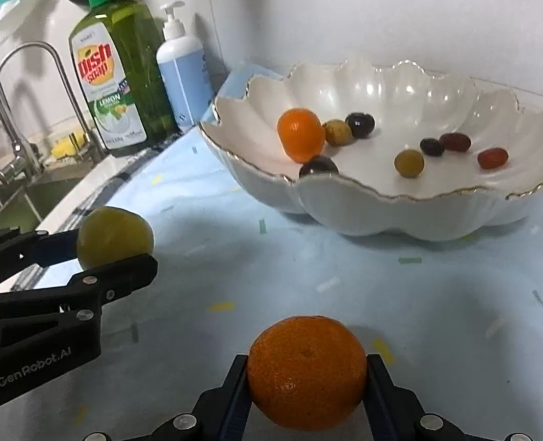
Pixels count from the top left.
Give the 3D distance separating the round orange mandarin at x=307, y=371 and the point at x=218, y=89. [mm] 412
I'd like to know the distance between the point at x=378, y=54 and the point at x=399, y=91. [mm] 62
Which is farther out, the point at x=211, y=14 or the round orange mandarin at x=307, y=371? point at x=211, y=14
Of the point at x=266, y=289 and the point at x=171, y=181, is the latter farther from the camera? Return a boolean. true
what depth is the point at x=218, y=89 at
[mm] 417
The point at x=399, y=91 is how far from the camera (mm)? 310
